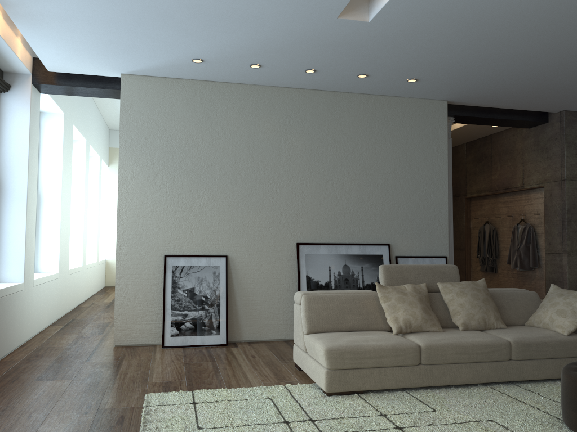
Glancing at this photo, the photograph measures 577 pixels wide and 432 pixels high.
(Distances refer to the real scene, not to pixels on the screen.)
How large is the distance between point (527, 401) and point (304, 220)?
3091mm

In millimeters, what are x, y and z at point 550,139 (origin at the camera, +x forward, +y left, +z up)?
(7111, -3725, 1095)

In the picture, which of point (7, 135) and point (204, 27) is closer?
point (204, 27)

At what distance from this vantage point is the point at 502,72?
17.7ft

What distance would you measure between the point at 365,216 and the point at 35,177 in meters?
3.93

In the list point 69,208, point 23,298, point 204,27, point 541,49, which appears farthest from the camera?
point 69,208

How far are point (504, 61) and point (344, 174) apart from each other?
6.91 feet

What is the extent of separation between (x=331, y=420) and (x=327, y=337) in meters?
0.88

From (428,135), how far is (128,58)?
3.70 m

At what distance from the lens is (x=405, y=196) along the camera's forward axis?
20.5ft

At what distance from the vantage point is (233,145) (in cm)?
579

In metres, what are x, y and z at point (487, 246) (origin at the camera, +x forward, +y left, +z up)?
(8.45, -3.37, -0.52)

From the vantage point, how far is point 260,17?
13.5ft

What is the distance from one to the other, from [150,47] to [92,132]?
5.70 metres

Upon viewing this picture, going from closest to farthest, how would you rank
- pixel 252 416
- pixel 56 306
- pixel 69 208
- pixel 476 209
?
pixel 252 416, pixel 56 306, pixel 69 208, pixel 476 209

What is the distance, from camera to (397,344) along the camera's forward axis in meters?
3.80

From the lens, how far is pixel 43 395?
368cm

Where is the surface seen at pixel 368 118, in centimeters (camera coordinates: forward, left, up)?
(620, -99, 121)

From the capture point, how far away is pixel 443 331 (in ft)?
13.9

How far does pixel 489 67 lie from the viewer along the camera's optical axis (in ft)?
17.2

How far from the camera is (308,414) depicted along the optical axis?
327 cm

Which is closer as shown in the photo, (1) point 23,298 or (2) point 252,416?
(2) point 252,416

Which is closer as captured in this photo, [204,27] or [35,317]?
[204,27]
